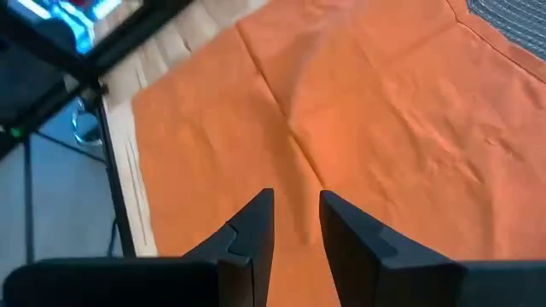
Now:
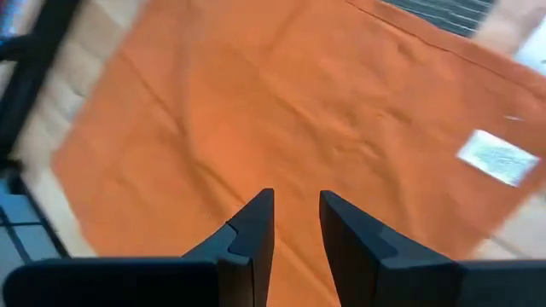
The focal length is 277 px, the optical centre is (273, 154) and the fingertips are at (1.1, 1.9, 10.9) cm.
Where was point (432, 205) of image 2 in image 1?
[526, 240]
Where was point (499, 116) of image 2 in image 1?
out of view
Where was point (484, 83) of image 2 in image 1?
out of view
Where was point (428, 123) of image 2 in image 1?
[537, 163]
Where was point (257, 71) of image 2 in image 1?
[376, 74]
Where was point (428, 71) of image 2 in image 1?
out of view
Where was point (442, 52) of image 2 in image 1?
out of view
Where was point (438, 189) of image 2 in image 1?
[535, 228]
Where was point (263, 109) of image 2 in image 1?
[370, 108]
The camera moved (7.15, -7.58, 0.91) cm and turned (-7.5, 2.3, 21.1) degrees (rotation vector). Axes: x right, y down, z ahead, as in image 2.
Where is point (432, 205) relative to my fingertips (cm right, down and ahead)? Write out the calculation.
In image 1: (526, 240)
Lens distortion: small
Without the rotation = (526, 240) rotated by (7.5, -2.3, -21.1) degrees = (511, 111)
Parallax in y = 111 - 205 = -94 px
Pixels from centre = 111 - 154 = -43 px
Depth = (focal length · move down - pixels from centre · move ahead) / parallax = (277 · (-7.58) - (-43) · 0.91) / (-94) = (-2099.66 - (-39.13)) / (-94) = -2060.53 / (-94) = 21.9 cm
Right of the camera = (x - centre x) · depth / focal length = (432 - 273) · 21.9 / 277 = 12.6 cm
Down from the camera = (y - centre y) · depth / focal length = (205 - 154) · 21.9 / 277 = 4.0 cm
From the fingertips = (right, down, depth) - fingertips = (12.6, 4.0, 21.9) - (1.1, 1.9, 10.9) = (11.5, 2.1, 11.0) cm
Would the fingertips close on that exact spot? no
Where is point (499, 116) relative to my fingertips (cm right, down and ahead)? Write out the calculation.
In image 1: out of view, so can't triangulate
Depth ≈ 20.5 cm
Right of the camera ≈ 17.0 cm
Down from the camera ≈ -2.9 cm
From the fingertips = (right, down, depth) - fingertips = (17.0, -2.9, 20.5) - (1.1, 1.9, 10.9) = (15.9, -4.8, 9.6) cm
Would the fingertips close on that exact spot? no
